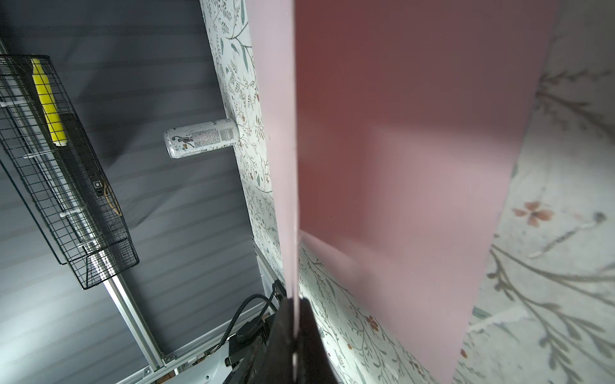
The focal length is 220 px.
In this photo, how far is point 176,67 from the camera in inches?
20.39

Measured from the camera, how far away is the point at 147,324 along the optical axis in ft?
2.088

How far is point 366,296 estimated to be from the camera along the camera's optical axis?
21.5 centimetres

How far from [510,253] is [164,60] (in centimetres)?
65.1

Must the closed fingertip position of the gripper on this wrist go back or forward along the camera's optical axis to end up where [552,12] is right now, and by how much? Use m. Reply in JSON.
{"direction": "back", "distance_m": 0.024}

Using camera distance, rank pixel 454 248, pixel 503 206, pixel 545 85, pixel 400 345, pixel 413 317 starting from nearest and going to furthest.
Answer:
pixel 545 85 → pixel 503 206 → pixel 454 248 → pixel 413 317 → pixel 400 345

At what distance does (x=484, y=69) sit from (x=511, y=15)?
0.65 inches

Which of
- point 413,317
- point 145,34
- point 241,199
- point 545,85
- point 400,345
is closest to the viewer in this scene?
point 545,85

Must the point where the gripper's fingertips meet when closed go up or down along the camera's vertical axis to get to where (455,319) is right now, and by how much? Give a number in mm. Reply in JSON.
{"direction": "down", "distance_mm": 27}

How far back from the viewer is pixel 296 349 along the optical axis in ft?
0.235

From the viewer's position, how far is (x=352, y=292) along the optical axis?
237mm

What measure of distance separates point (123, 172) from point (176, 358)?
0.580 meters

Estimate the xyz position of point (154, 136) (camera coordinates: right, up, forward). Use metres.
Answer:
(-0.349, 0.116, 0.530)

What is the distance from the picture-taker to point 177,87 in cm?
52.9

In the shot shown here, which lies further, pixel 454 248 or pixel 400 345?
pixel 400 345

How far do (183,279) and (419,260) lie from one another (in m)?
0.702

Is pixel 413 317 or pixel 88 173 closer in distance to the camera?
pixel 413 317

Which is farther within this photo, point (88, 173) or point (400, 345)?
point (88, 173)

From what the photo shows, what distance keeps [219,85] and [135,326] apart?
650 millimetres

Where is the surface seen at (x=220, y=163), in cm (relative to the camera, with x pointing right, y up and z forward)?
(-22.0, 6.3, 62.4)

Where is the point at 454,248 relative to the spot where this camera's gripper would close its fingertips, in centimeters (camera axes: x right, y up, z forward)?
(8.9, 1.8, 2.7)

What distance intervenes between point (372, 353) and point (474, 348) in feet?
0.447

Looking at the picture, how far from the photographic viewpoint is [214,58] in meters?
0.491

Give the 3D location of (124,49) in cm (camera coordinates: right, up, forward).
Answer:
(-37.3, 28.0, 46.7)

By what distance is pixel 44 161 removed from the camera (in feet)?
1.412

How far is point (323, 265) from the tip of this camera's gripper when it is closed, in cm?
19.9

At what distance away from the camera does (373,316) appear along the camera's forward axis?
0.701ft
